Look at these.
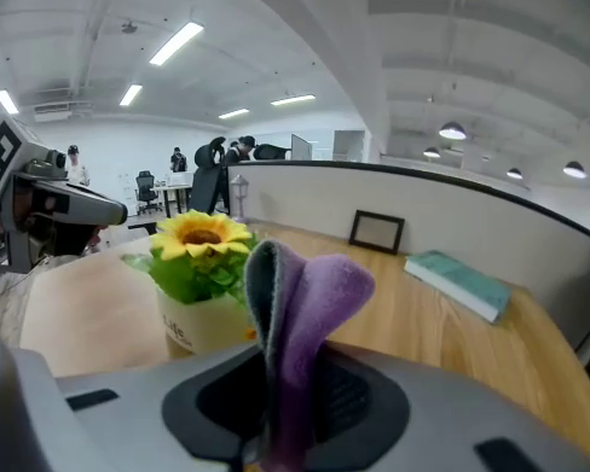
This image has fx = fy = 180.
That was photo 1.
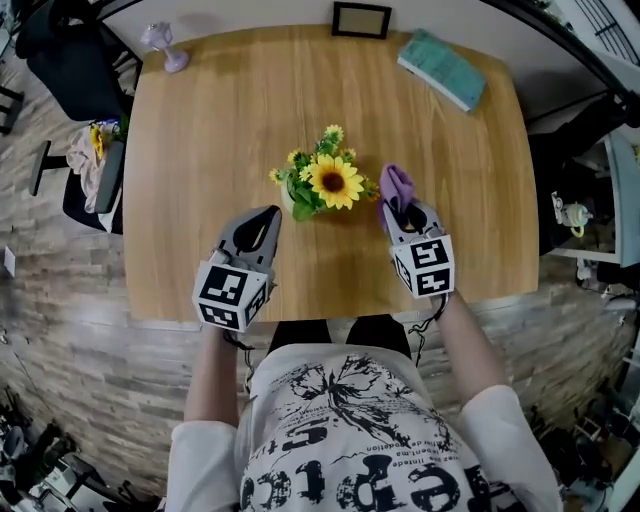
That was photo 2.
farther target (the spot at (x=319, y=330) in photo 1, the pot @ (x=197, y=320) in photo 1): The pot @ (x=197, y=320) in photo 1.
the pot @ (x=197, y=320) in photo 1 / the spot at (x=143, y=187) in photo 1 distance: 527.8 centimeters.
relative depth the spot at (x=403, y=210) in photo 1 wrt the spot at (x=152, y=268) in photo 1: 37.3 centimeters.
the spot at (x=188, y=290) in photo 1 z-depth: 14.6 centimeters.
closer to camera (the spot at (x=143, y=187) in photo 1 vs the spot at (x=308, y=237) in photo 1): The spot at (x=308, y=237) in photo 1.
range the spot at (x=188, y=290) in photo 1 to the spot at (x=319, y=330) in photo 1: 12.9 centimeters.
